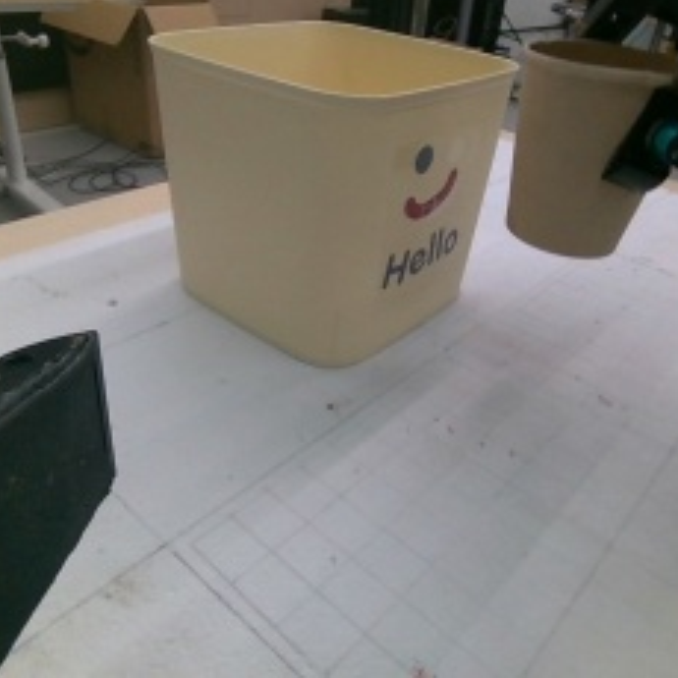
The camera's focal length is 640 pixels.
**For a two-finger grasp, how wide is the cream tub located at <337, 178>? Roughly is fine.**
18 centimetres or so.

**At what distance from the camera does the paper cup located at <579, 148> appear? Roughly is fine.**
Roughly 27 centimetres from the viewpoint.

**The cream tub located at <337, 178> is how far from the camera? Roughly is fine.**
Somewhere near 29 centimetres.

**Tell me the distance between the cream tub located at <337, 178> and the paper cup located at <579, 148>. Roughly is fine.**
I'd say 10 centimetres.

